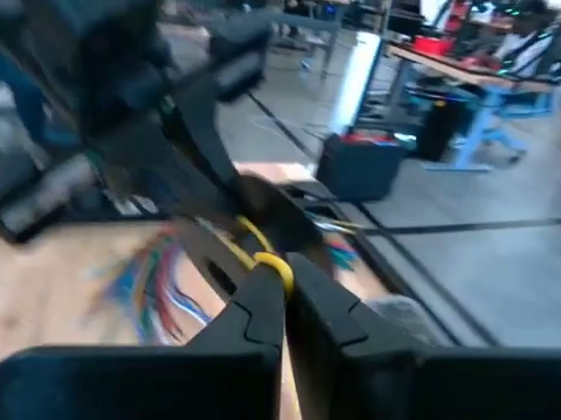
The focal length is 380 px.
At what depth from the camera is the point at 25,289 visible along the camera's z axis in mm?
375

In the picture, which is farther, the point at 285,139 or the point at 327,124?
the point at 327,124

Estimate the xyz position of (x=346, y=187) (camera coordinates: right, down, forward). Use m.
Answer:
(0.377, -0.133, 2.234)

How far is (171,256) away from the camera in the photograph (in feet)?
1.487

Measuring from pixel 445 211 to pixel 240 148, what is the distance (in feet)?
4.764

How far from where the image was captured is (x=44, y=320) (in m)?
0.352

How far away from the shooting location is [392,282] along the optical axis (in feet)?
1.637

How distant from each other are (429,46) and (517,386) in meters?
3.647

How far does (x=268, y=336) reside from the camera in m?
0.061

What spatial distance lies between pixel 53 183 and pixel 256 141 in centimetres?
276.1

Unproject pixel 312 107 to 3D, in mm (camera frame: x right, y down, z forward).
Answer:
(312, -1017, 3793)

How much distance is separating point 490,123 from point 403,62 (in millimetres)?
934

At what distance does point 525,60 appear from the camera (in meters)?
2.861

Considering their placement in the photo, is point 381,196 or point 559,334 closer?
point 559,334

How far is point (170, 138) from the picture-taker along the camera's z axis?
206mm

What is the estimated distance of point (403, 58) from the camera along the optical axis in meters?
3.242

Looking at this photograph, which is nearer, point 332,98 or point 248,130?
point 248,130
